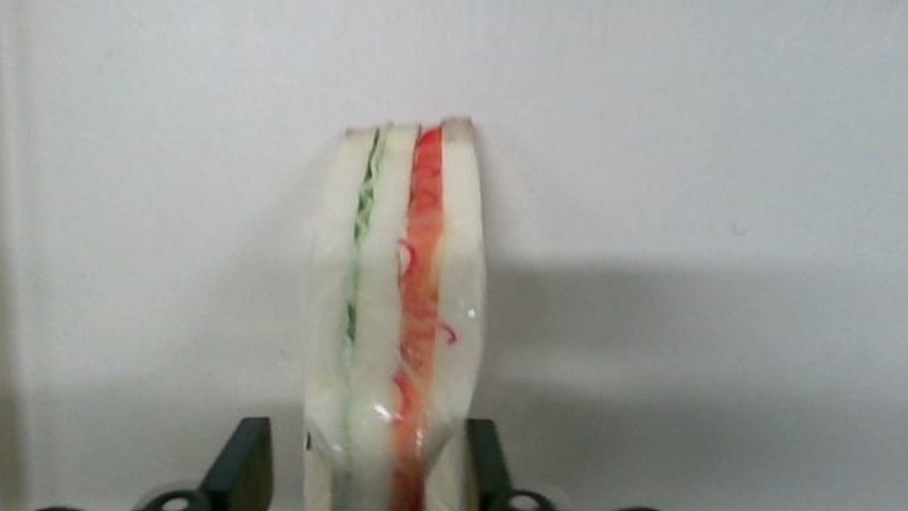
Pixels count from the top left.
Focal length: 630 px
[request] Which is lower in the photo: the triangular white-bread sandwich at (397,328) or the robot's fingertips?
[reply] the robot's fingertips
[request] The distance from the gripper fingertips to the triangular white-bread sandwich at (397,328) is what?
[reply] approx 3.5 cm
